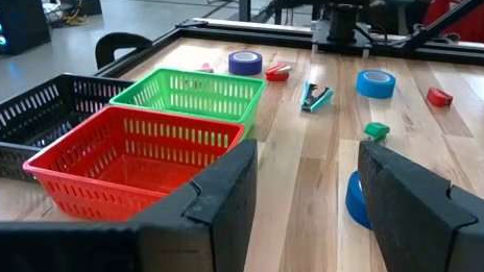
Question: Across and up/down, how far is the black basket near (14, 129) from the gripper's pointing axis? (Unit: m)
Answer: The gripper should go 0.309 meters to the left and 0.100 meters down.

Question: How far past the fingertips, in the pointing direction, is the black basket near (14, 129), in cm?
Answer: Close to 24.3 centimeters.

